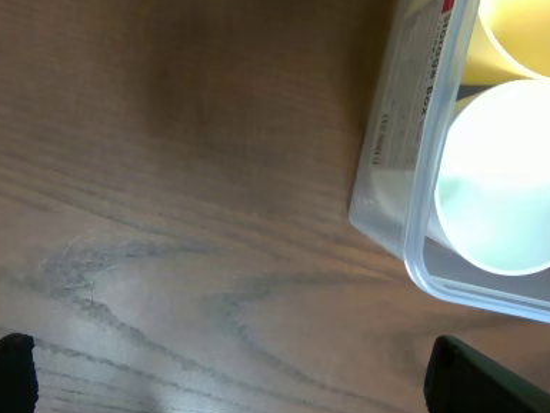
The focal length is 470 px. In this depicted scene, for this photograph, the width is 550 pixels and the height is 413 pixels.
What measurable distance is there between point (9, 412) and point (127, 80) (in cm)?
19.4

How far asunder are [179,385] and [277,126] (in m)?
0.16

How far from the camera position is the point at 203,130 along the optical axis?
0.830 feet

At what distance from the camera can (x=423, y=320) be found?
29.5 cm

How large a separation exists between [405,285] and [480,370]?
213 millimetres

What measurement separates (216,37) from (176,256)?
0.400ft

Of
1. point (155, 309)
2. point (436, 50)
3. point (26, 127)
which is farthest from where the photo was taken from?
point (155, 309)

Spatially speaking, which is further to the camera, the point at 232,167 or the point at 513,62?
the point at 232,167

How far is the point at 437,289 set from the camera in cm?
17.8

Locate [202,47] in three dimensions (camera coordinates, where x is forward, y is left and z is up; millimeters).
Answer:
(248, 40, 86)

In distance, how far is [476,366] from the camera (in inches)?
3.26

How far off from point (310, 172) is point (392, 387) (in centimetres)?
14.3

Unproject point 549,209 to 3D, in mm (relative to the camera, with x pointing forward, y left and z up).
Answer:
(204, -112, -1)

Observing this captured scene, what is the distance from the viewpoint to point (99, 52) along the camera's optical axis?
236 millimetres

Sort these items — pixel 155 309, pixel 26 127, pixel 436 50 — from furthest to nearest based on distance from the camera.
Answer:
pixel 155 309 → pixel 26 127 → pixel 436 50

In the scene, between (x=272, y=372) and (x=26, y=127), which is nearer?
(x=26, y=127)

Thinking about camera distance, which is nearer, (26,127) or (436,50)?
(436,50)

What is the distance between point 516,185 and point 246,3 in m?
0.16

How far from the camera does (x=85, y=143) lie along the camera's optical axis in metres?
0.24

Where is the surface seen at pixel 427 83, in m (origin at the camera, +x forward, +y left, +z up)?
(0.181, -0.057, 0.046)

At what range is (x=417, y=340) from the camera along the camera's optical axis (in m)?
0.30

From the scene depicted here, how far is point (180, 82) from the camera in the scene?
24.7cm

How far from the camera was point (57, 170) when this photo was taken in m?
0.24
